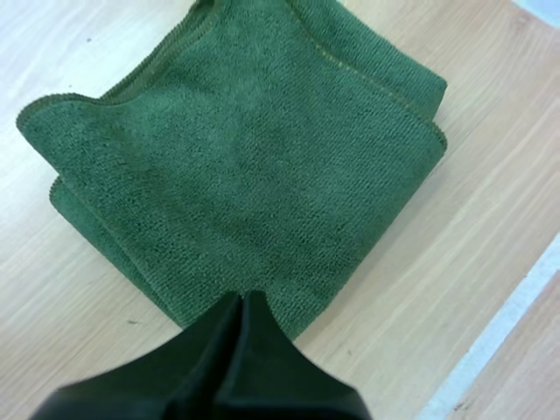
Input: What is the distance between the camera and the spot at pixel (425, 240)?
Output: Roughly 20.9 cm.
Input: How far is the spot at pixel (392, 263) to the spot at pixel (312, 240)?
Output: Roughly 5.6 cm.
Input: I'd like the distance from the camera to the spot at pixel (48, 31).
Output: Roughly 25.4 cm.
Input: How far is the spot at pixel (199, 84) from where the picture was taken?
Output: Roughly 21.4 cm.
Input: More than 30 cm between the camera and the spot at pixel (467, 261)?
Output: No.
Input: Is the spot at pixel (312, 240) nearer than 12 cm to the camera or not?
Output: No.
